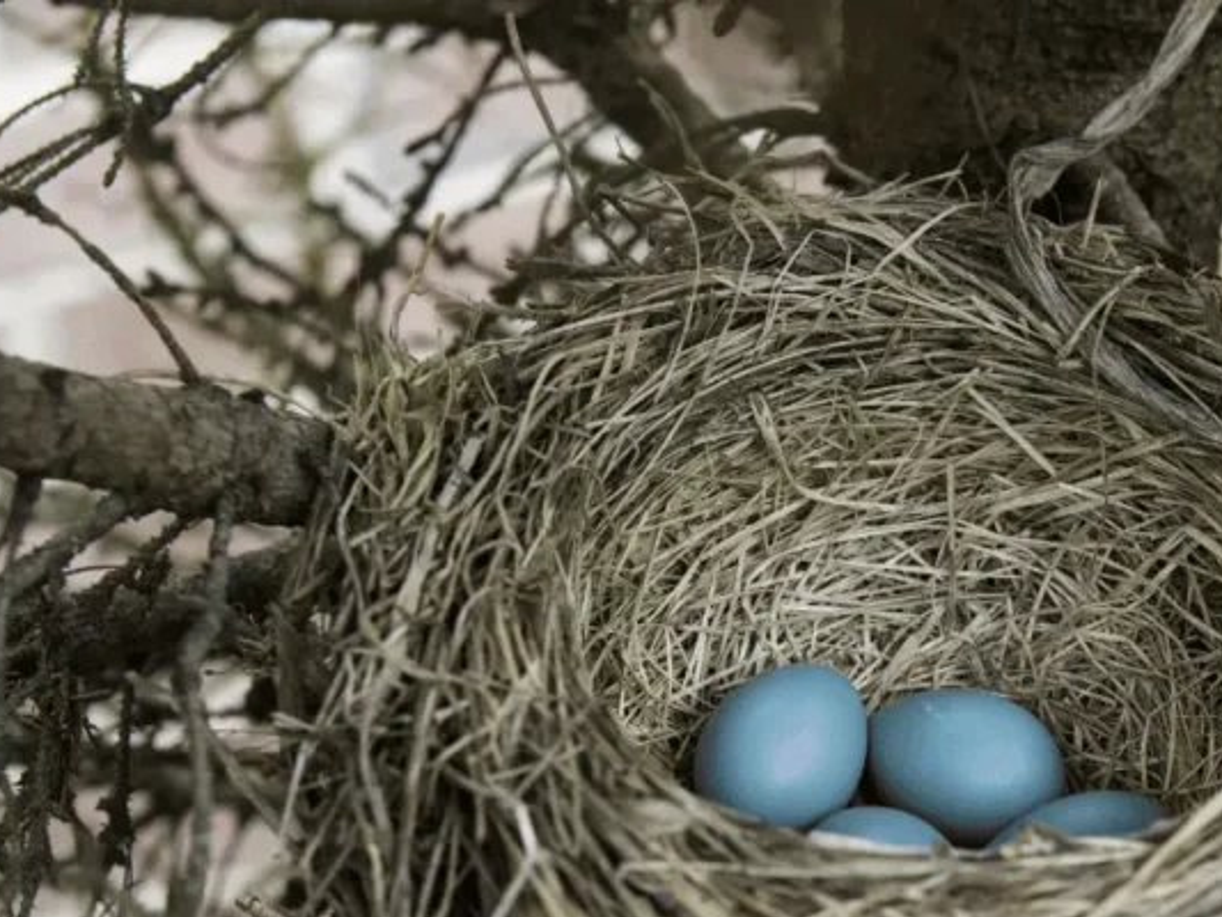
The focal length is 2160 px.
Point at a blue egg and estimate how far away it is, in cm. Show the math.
Location: (964, 759)
Edge pixels: (872, 743), (1064, 780)
Apparent size = √((1064 − 872)² + (780 − 743)²) = 196 px
Actual size ≈ 2.7 cm
Distance = focal length × actual size ÷ apparent size = 2160 × 2.7 ÷ 196 = 29.8 cm
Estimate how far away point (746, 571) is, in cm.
30.3
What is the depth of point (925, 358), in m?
0.30
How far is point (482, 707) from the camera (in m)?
0.24
